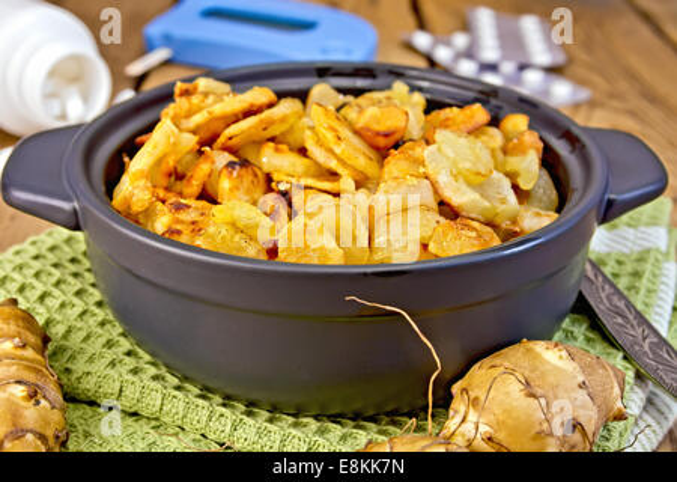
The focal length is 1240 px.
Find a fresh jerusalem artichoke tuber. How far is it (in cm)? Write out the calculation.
Position in the image: (525, 404)
Opposite edges: (363, 449), (622, 380)
Apparent size = sqrt((622 - 363)^2 + (449 - 380)^2) = 268 px
Real size: about 7.2 cm
Distance = focal length * real size / apparent size = 1240 * 7.2 / 268 = 33.3 cm
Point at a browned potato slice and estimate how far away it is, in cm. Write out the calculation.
Position in the image: (230, 110)
Opposite edges: (181, 128), (274, 92)
Apparent size = sqrt((274 - 181)^2 + (128 - 92)^2) = 100 px
Real size: about 3.0 cm
Distance = focal length * real size / apparent size = 1240 * 3.0 / 100 = 37.2 cm
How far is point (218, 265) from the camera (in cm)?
32.2
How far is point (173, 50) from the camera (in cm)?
62.0
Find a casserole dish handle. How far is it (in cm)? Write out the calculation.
Position in the image: (628, 172)
Opposite edges: (619, 131), (637, 207)
Apparent size = sqrt((637 - 619)^2 + (207 - 131)^2) = 78 px
Real size: about 2.4 cm
Distance = focal length * real size / apparent size = 1240 * 2.4 / 78 = 38.2 cm
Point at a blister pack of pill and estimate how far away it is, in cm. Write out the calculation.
Position in the image: (498, 70)
Opposite edges: (406, 36), (587, 100)
Apparent size = sqrt((587 - 406)^2 + (100 - 36)^2) = 192 px
Real size: about 9.5 cm
Distance = focal length * real size / apparent size = 1240 * 9.5 / 192 = 61.4 cm
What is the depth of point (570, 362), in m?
0.34
